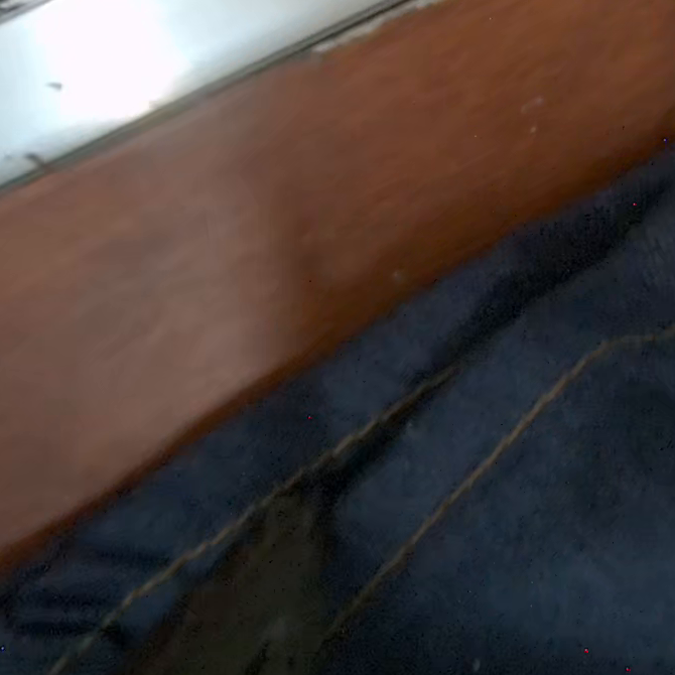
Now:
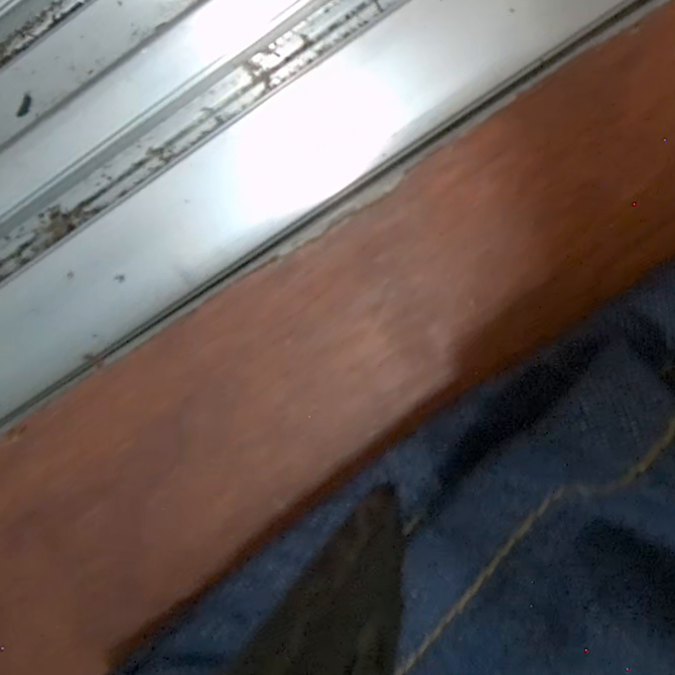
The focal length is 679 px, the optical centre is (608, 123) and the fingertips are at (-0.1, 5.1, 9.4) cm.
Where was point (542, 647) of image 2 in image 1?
[566, 515]
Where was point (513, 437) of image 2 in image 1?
[560, 286]
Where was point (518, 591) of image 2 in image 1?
[541, 457]
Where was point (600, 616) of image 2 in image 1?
[636, 477]
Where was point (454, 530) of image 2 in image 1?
[480, 391]
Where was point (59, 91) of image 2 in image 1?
out of view
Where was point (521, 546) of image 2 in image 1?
[549, 410]
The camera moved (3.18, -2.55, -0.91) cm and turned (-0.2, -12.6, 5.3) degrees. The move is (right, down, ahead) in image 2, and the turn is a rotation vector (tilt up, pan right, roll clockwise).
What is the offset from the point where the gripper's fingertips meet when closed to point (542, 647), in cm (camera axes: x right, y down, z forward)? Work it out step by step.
Same point in image 1: (566, 515)
Lens distortion: small
Corrected for the turn = (566, 515) rotated by (0.2, 12.6, -5.3) degrees = (753, 514)
Shift in x = 753 − 542 = 211 px
Pixels from centre = 753 − 608 = 145 px
Depth = (focal length × move right − pixels from centre × move ahead) ÷ shift = (679 × 3.18 − 145 × (-0.91)) ÷ 211 = (2159.22 − (-131.95)) ÷ 211 = 2291.17 ÷ 211 = 10.9 cm
Right of the camera ≈ -1.0 cm
Down from the camera ≈ 7.9 cm
From the fingertips = (right, down, depth) − fingertips = (-1.0, 7.9, 10.9) − (-0.1, 5.1, 9.4) = (-0.9, 2.8, 1.5) cm
Would the fingertips close on that exact spot? no
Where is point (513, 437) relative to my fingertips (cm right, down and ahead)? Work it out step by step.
Same point in image 1: (560, 286)
Lens distortion: small
Corrected for the turn = (560, 286) rotated by (0.2, 12.6, -5.3) degrees = (725, 282)
Shift in x = 725 − 513 = 212 px
Pixels from centre = 725 − 608 = 117 px
Depth = (focal length × move right − pixels from centre × move ahead) ÷ shift = (679 × 3.18 − 117 × (-0.91)) ÷ 212 = (2159.22 − (-106.47)) ÷ 212 = 2265.69 ÷ 212 = 10.7 cm
Right of the camera ≈ -1.5 cm
Down from the camera ≈ 4.6 cm
From the fingertips = (right, down, depth) − fingertips = (-1.5, 4.6, 10.7) − (-0.1, 5.1, 9.4) = (-1.4, -0.5, 1.3) cm
Would the fingertips close on that exact spot? maybe
